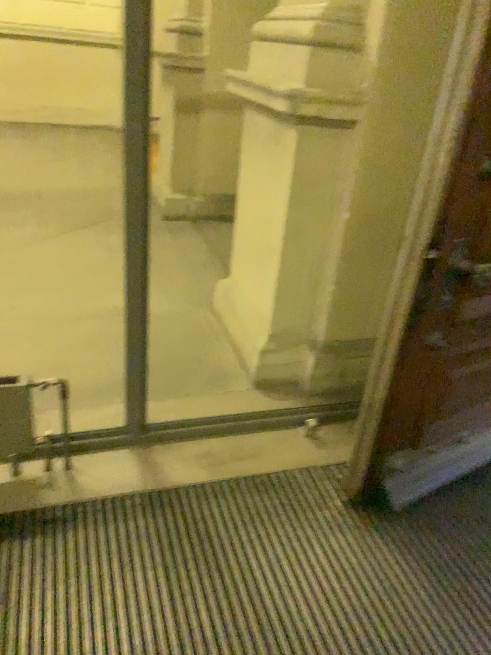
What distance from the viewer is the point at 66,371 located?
2.57 metres

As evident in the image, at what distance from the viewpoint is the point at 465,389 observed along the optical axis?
6.55ft

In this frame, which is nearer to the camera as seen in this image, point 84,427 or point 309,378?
point 84,427

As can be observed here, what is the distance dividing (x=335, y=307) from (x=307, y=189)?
0.56m

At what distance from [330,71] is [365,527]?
1684 millimetres

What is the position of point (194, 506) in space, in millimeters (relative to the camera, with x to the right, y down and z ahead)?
(-176, 653, 1901)

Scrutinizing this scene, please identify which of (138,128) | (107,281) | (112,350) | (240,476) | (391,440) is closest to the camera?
(138,128)

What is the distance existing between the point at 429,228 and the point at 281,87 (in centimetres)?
113

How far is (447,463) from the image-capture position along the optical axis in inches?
81.1

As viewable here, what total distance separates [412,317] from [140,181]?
37.4 inches

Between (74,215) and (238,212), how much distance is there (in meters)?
2.21

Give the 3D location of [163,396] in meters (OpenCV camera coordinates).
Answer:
(-0.37, 0.35, 2.46)

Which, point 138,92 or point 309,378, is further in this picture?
point 309,378

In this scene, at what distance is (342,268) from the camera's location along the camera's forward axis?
7.94ft

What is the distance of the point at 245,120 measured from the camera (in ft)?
9.26

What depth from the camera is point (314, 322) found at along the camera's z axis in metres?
2.59

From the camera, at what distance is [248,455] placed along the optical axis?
85.8 inches

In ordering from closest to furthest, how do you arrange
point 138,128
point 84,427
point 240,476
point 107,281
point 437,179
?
point 437,179 < point 138,128 < point 240,476 < point 84,427 < point 107,281

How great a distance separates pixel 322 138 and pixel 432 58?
0.49 m

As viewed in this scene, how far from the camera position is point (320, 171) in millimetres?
2271

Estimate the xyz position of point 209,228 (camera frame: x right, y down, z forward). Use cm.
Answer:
(-30, -81, 472)

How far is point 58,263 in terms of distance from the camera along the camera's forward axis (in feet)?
12.1
